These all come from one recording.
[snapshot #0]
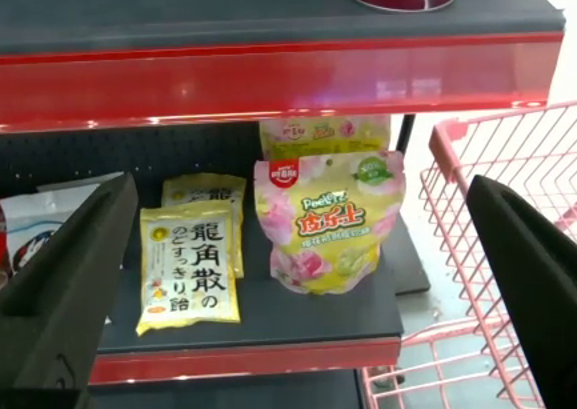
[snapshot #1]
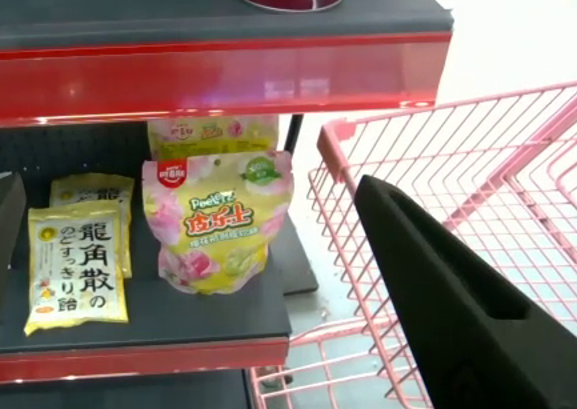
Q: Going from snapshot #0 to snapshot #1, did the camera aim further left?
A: no
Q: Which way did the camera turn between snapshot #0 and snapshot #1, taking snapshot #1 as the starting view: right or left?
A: left
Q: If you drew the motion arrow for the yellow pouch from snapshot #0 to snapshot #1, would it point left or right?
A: left
